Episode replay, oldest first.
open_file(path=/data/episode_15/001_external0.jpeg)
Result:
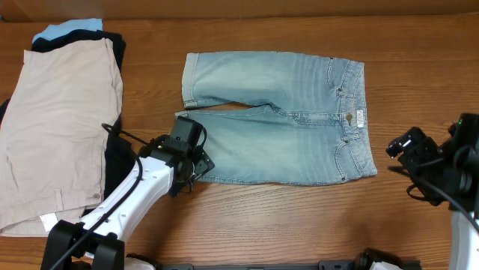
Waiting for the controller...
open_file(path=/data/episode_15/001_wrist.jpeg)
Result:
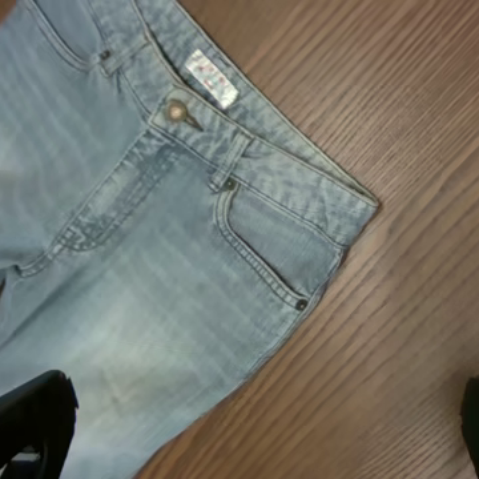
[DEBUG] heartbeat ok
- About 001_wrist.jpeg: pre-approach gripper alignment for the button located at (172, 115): left 8 centimetres, then up 1 centimetre
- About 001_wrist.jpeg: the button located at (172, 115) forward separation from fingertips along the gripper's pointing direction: 30 centimetres
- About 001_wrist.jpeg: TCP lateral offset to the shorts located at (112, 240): left 14 centimetres
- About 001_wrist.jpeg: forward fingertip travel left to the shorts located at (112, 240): 29 centimetres
